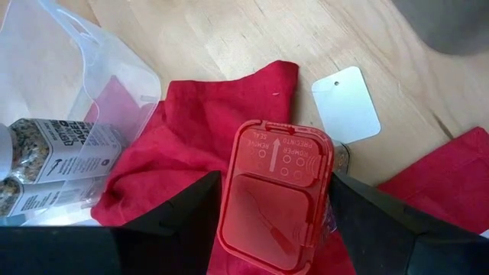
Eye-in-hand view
If the gripper picked up the white tag, would it bring it closer to the camera or farther from the camera to place it at the small red tin located at (276,194)?

Closer

Up or down: where is the small red tin located at (276,194) in the image relative to the white tag?

Down

If the camera stays put, does the white tag need to go right or left to end up horizontally centred?

Left

